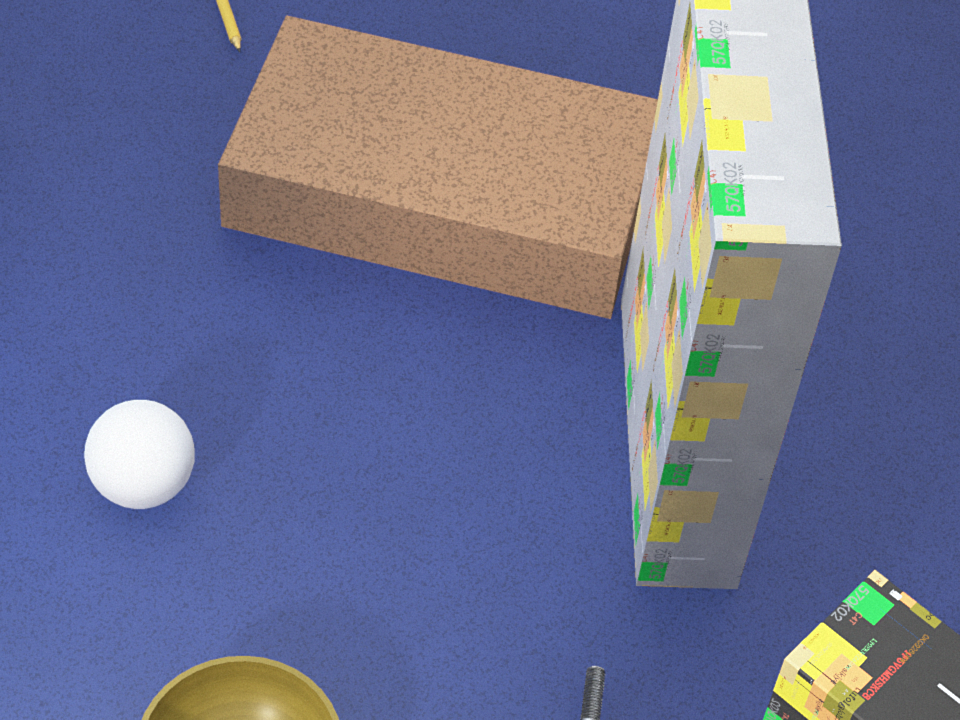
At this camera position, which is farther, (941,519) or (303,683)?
(941,519)

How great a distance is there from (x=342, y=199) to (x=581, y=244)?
0.137 meters

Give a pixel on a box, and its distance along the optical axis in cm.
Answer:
[723,282], 91.6 cm

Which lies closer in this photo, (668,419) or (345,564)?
(668,419)

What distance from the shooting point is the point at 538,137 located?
1.231 meters

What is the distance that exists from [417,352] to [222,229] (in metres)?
0.144

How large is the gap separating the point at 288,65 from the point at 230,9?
11.6cm

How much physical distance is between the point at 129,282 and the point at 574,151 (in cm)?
26.6

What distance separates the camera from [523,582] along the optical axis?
111.1 centimetres

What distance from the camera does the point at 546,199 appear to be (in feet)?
3.944

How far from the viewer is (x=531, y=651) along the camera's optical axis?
3.565ft

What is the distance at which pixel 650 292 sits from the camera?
3.612ft

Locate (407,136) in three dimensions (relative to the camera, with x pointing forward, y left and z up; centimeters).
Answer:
(122.5, 4.2, 12.9)

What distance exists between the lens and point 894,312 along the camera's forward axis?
48.79 inches

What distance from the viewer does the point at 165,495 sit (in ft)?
3.605

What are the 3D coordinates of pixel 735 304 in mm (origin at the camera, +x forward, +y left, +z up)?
(928, -111, 24)

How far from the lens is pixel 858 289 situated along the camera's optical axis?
1.248 meters

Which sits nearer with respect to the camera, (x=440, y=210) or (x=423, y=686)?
(x=423, y=686)
